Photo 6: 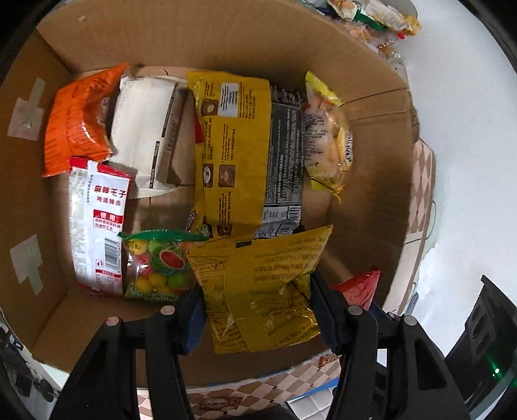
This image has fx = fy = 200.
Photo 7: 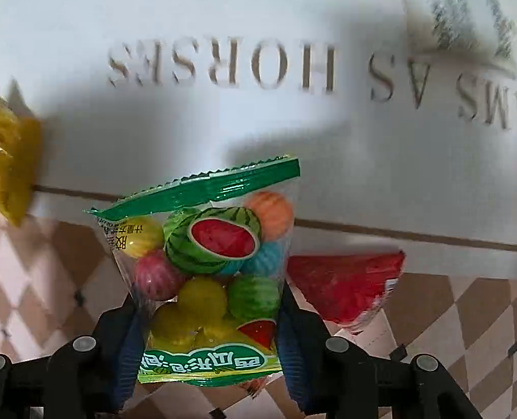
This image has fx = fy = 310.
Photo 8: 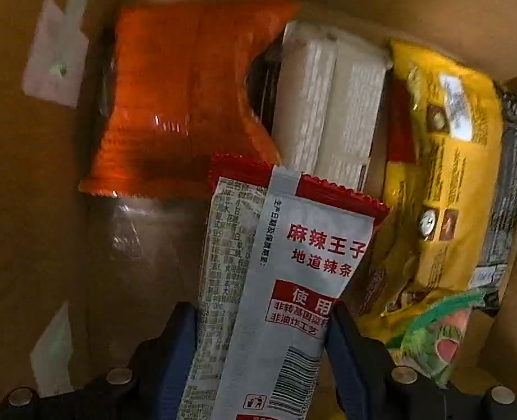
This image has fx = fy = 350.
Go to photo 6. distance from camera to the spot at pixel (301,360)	0.122 metres.
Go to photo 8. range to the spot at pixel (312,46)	0.130 metres.
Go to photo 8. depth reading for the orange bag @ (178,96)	0.112 metres.
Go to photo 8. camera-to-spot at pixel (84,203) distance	0.139 metres.
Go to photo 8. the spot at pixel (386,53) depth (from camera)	0.147 metres.
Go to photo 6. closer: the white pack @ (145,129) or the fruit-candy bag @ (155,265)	The white pack.
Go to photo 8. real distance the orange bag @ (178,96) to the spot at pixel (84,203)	0.067 metres.
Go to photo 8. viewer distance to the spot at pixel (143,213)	0.157 metres.
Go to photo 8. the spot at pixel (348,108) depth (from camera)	0.139 metres.
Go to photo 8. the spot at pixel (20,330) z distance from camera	0.083 metres.
